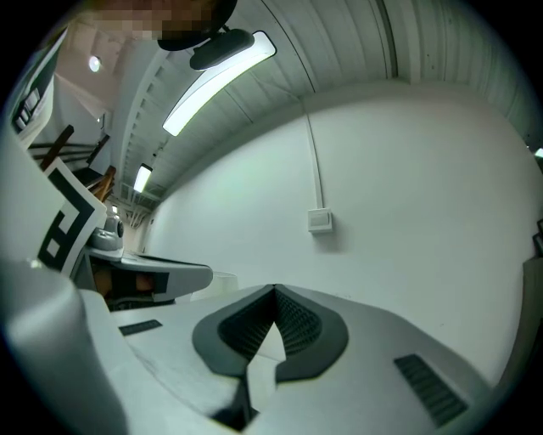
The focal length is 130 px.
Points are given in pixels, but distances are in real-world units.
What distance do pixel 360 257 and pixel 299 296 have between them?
401 mm

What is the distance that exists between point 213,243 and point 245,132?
1.164 meters

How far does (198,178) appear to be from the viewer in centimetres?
142.8

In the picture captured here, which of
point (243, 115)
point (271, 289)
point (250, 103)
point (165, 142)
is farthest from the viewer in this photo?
point (165, 142)

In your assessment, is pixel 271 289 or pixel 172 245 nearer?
pixel 271 289

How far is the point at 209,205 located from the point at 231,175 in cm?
31.0

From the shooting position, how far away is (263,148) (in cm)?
89.7

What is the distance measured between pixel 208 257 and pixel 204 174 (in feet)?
3.390

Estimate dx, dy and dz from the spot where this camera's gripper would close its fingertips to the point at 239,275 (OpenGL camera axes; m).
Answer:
(-0.158, -0.232, -0.489)

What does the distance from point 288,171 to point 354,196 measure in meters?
0.371

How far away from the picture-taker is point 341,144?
0.558m

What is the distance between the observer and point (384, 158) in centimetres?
42.0

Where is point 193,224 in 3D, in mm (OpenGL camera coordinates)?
(-730, -59, -1060)

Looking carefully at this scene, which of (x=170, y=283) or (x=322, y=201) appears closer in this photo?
(x=170, y=283)

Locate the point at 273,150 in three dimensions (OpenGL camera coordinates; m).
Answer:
(0.005, 0.462, -0.818)

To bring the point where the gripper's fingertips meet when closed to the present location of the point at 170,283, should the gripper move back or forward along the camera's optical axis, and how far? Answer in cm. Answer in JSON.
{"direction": "back", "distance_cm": 3.2}

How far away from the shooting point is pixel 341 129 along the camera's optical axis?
0.590 meters

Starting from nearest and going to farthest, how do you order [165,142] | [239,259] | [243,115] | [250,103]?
[239,259] → [250,103] → [243,115] → [165,142]

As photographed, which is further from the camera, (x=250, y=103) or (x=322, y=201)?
(x=250, y=103)

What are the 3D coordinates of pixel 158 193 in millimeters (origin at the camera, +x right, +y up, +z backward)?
(-3052, 664, -2710)

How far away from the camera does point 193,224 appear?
1050 millimetres

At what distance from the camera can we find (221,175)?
1097 mm

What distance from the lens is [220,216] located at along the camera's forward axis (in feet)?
2.815

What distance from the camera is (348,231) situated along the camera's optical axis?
0.419 m

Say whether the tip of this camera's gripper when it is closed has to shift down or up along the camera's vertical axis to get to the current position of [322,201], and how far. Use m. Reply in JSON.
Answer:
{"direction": "up", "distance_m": 0.121}

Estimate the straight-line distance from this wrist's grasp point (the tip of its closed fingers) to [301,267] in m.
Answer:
0.396

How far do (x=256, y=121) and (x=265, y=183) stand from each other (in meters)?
0.967
